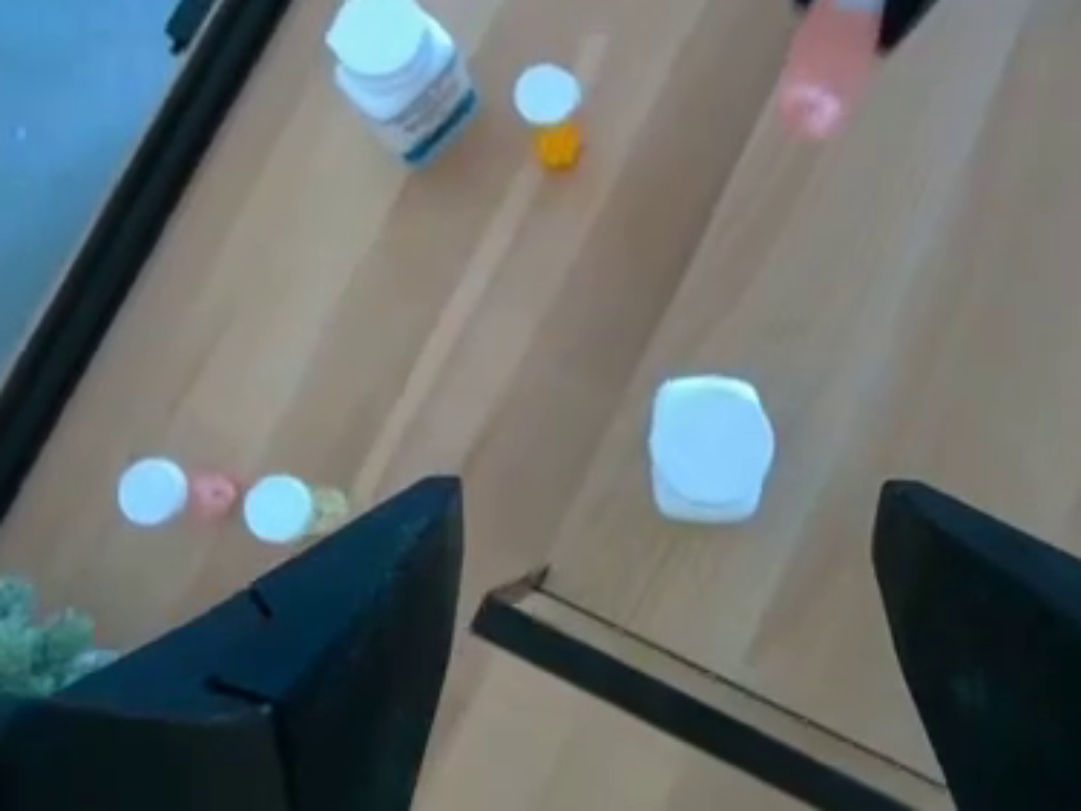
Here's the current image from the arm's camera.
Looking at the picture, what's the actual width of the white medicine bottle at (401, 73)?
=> 4.9 cm
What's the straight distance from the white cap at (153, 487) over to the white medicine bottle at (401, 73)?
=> 19.8 cm
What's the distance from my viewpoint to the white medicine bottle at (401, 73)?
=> 38.3 cm
